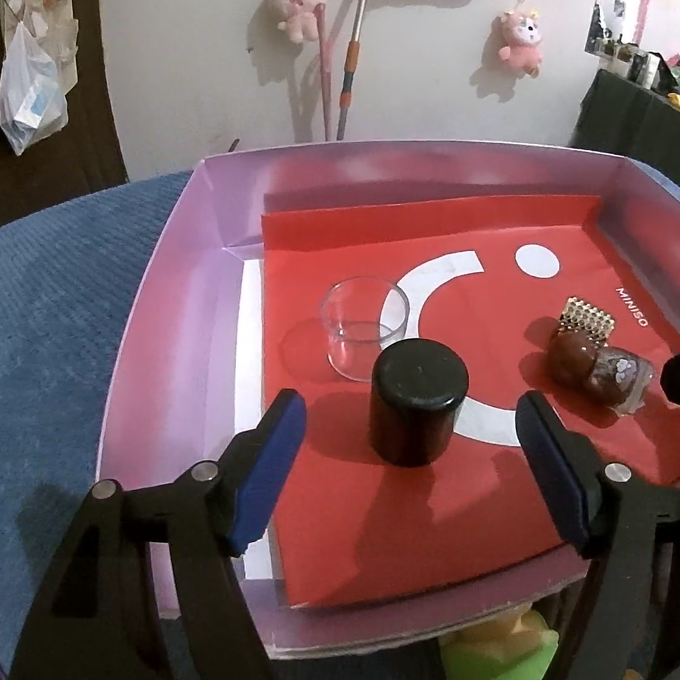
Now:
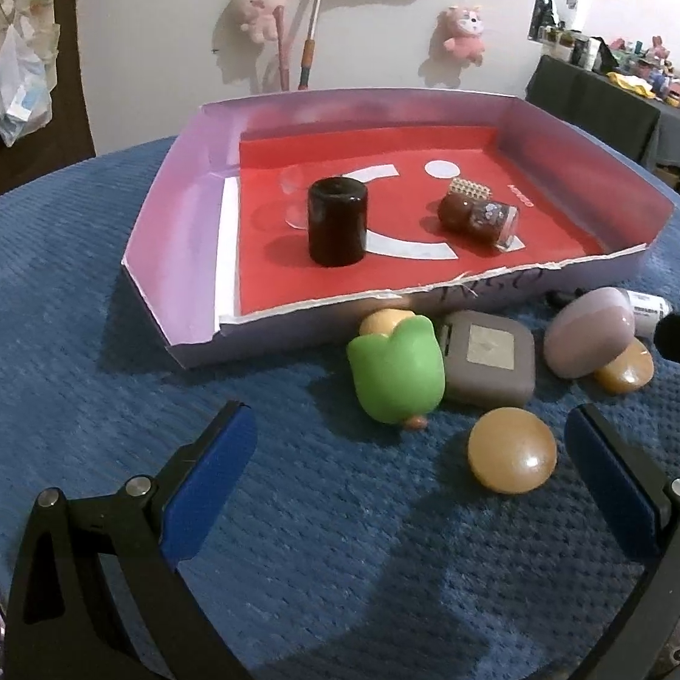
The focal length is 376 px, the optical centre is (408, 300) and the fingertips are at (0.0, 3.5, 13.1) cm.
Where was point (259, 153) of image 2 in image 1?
[290, 230]
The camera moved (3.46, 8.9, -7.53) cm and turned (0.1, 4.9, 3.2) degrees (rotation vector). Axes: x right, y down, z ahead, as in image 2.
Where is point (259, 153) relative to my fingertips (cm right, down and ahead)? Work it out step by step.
Match in image 1: (290, 230)
Lens distortion: too large to triangulate
Depth by eye ≈ 29.1 cm
Right of the camera ≈ -13.0 cm
Down from the camera ≈ -12.8 cm
Offset = (right, down, depth) - fingertips = (-13.0, -12.8, 29.1) - (0.0, 3.5, 13.1) = (-13.0, -16.3, 16.0) cm
If I closed now, would that point be between the fingertips? no
